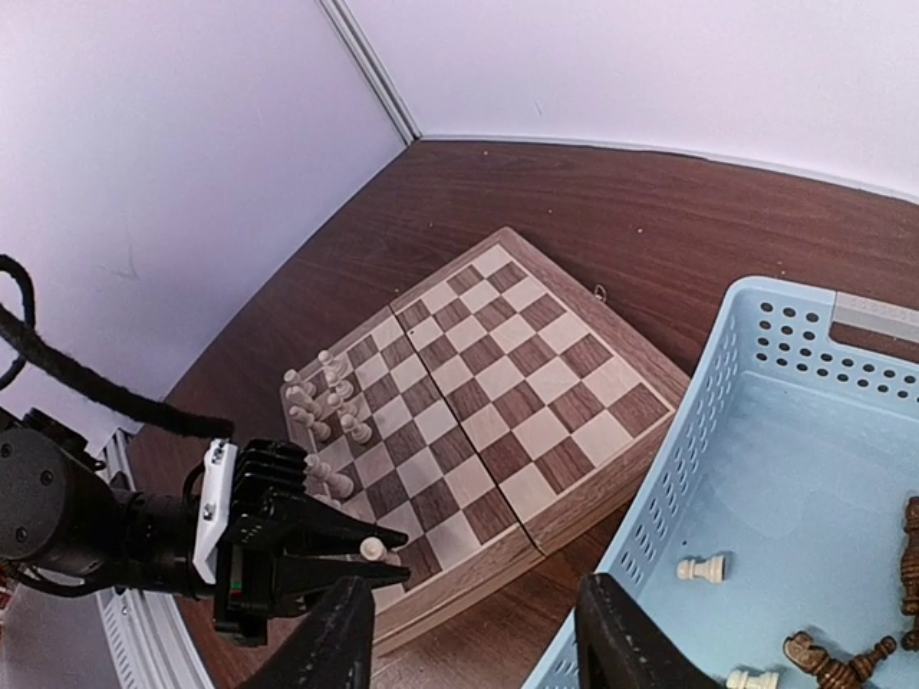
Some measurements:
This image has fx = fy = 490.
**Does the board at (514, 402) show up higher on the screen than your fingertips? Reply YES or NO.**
YES

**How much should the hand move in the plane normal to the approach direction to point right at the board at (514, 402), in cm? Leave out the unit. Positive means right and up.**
(3.2, -9.2)

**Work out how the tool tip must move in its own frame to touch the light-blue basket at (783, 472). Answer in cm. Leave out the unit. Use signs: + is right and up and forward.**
(19.4, -8.8, 13.5)

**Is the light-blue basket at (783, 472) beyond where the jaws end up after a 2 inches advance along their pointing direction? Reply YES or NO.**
YES

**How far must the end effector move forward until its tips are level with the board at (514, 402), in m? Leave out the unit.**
0.236

